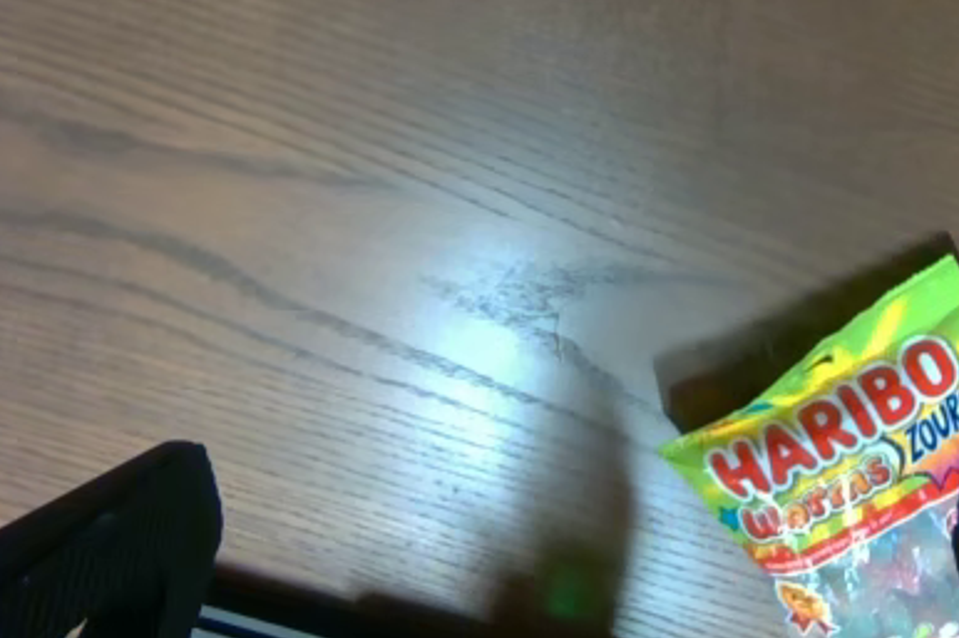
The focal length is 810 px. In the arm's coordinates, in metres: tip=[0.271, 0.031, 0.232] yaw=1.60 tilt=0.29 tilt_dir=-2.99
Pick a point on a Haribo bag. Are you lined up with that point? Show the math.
Haribo bag: pixel (831, 470)
Where the gripper would land: (599, 186)
Gap right in the picture ≈ 0.094 m
Gap up in the picture ≈ -0.110 m
Picture right, in the arm's axes = (cos(yaw), sin(yaw)) = (cos(1.60), sin(1.60)) = (-0.029, 1.000)
Picture up, in the arm's axes = (-sin(yaw), cos(yaw)) = (-1.000, -0.029)
Move = gap right × picture right + gap up × picture up = 0.094 × (-0.029, 1.000) + (-0.110) × (-1.000, -0.029) = (0.107, 0.097) m
Goal = tip + move = (0.271, 0.031) + (0.107, 0.097) = (0.378, 0.128) m
Distance to move = √(0.107² + 0.097²) = 0.144 m
Lined up (within 0.02 m)? 0.144 ≥ 0.02, so no
